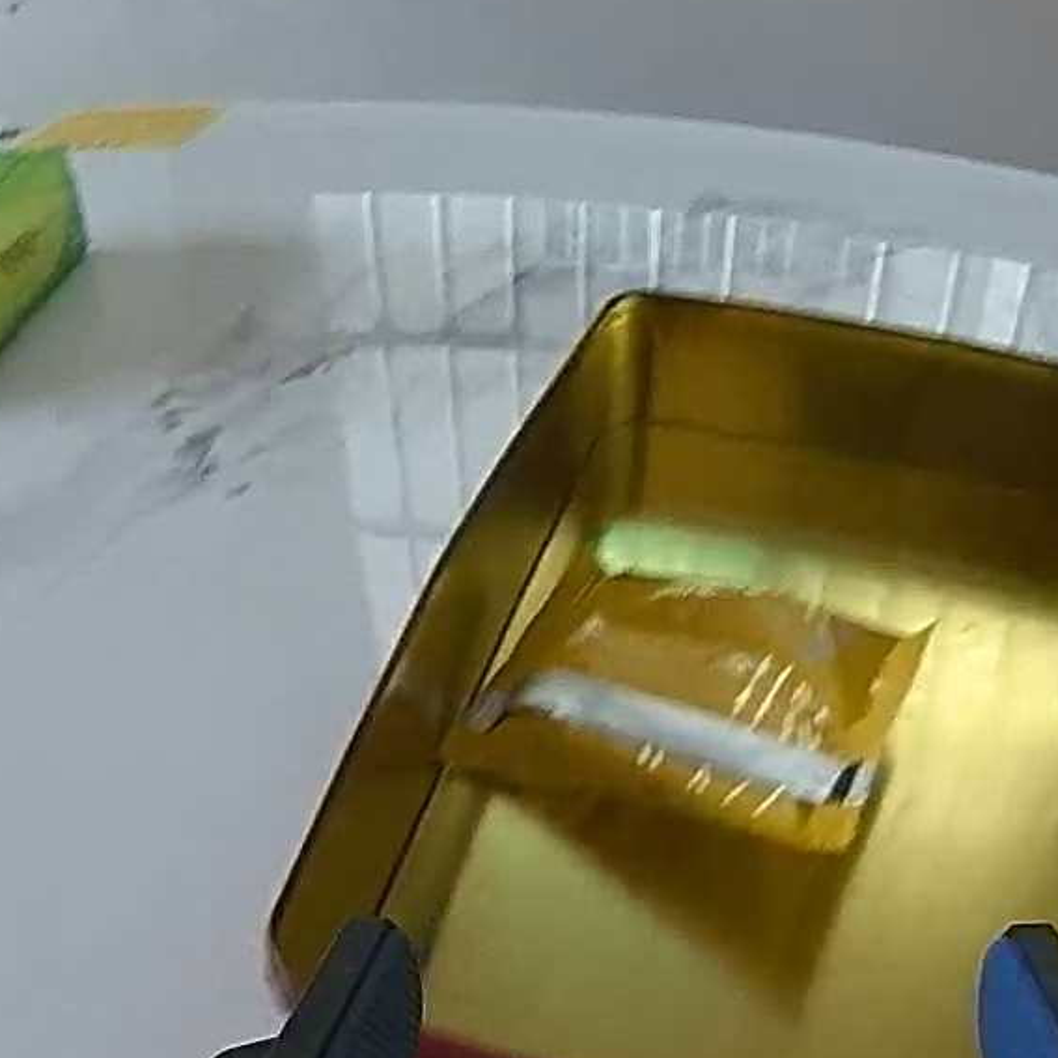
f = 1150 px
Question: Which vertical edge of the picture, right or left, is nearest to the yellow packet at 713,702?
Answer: right

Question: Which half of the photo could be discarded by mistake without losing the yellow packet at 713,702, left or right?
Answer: left

